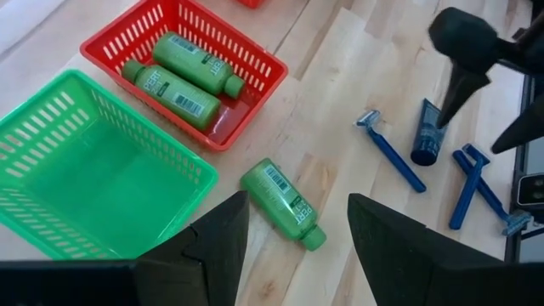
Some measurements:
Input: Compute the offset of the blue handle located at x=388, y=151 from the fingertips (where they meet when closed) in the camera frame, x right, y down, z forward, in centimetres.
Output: [12.5, -2.4, 21.8]
